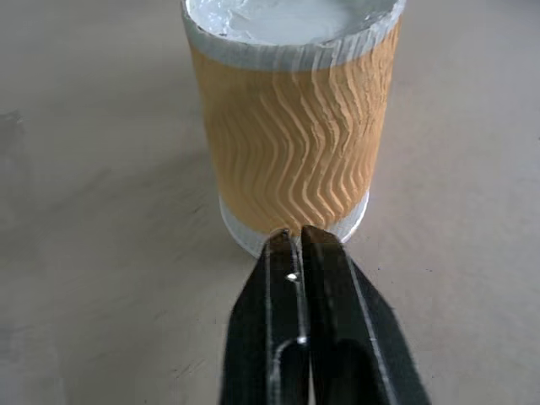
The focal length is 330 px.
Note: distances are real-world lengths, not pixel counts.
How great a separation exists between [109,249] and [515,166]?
0.178 m

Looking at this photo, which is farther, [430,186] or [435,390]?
[430,186]

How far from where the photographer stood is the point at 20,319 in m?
0.124

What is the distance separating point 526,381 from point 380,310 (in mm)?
76

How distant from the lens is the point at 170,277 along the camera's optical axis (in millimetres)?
129

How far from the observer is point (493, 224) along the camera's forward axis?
0.131 meters

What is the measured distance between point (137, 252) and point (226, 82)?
0.280 feet

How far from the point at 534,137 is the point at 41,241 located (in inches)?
8.91

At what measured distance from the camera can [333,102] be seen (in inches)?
3.13

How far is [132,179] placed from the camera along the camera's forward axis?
0.513 ft

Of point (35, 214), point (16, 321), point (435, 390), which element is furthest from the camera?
point (35, 214)

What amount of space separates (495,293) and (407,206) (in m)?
0.044

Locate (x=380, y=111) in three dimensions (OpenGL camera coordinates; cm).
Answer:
(3.5, 2.8, -10.0)

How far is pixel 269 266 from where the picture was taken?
0.242 feet

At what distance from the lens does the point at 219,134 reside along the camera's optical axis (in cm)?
9.4

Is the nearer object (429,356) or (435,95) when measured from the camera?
(429,356)

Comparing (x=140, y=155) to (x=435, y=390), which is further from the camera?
(x=140, y=155)

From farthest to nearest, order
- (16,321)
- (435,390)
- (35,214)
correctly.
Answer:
(35,214), (16,321), (435,390)

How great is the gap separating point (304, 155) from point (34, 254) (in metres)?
0.124

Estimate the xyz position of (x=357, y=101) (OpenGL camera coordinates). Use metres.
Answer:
(0.023, 0.025, -0.083)

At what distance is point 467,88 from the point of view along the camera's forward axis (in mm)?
171

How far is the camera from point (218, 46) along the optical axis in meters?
0.077

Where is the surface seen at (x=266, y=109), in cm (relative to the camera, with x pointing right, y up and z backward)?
(0.0, 2.3, -8.2)
